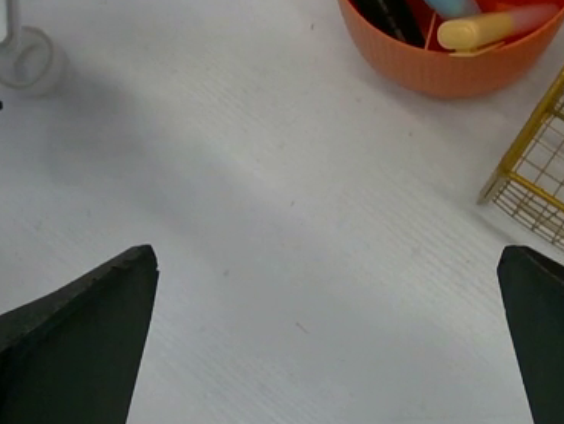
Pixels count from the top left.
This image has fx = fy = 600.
- delta depth the spot at pixel (x=217, y=143) vs the spot at pixel (x=25, y=372)? Answer in centimetres.
= 33.6
- What's the 3D distance the spot at pixel (x=410, y=317) to the spot at pixel (x=413, y=17)? Answer in centimetres.
= 18.6
- what depth is the spot at pixel (x=185, y=83) at
Answer in centimetres.
= 44.0
